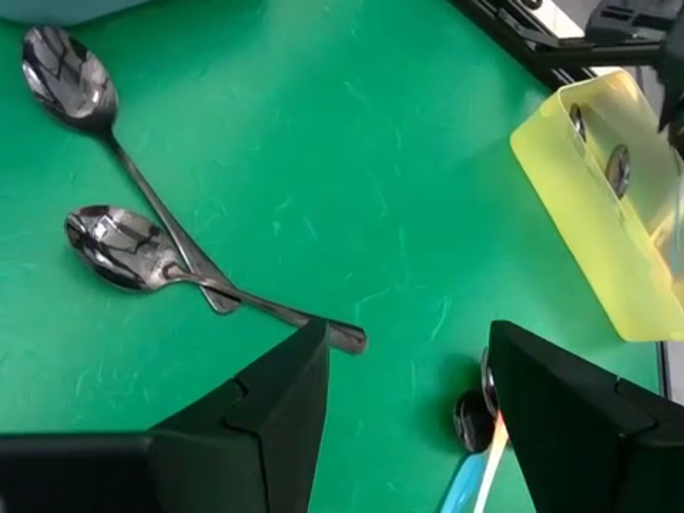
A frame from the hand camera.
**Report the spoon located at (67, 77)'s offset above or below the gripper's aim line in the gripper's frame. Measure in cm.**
Move the gripper 6.3 centimeters up.

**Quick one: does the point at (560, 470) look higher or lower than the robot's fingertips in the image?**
The point at (560, 470) is lower in the image.

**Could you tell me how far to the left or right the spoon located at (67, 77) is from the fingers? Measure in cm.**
15.9 centimeters to the left.

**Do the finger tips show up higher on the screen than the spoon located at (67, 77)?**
No.

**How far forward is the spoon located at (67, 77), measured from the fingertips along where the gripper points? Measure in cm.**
Roughly 14.5 centimeters ahead of the tips.

